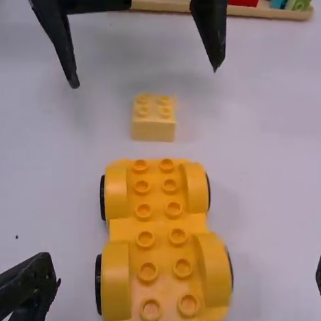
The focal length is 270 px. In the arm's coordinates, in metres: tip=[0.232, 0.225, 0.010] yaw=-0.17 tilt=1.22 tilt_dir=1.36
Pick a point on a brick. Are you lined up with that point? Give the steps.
Brick: pixel (154, 117)
Spot straight below the gripper: (177, 295)
Offset right in the picture ≈ -0.020 m
Offset up in the picture ≈ 0.124 m
Picture right, in the arm's axes = (cos(yaw), sin(yaw)) = (cos(-0.17), sin(-0.17)) = (0.986, -0.169)
Picture up, in the arm's axes = (-sin(yaw), cos(yaw)) = (0.169, 0.986)
Move = offset right * picture right + offset up * picture up = -0.020 * (0.986, -0.169) + 0.124 * (0.169, 0.986) = (0.001, 0.126) m
Target = tip + move = (0.232, 0.225) + (0.001, 0.126) = (0.233, 0.351) m
Distance to move = sqrt(0.001^2 + 0.126^2) = 0.126 m
Lined up (within 0.02 m)? 0.126 >= 0.02, so no
